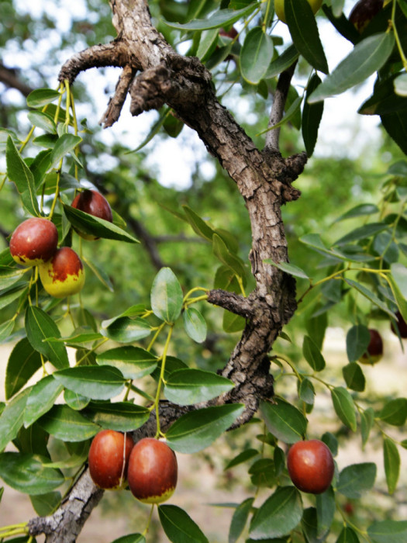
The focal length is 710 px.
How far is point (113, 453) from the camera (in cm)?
35.8
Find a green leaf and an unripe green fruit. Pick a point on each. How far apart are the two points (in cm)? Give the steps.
Green leaf: pixel (215, 19), depth ≈ 38.7 cm
Unripe green fruit: pixel (63, 273), depth ≈ 40.2 cm
Offset across the image ≈ 16.4 cm
Depth offset = 40.2 - 38.7 = 1.5 cm
Total distance = √(offset across the image² + depth offset²) = √(16.4² + 1.5²) = 16.5 cm
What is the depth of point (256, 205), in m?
0.404
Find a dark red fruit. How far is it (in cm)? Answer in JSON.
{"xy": [152, 471], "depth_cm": 34.6}
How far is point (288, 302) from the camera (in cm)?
40.9
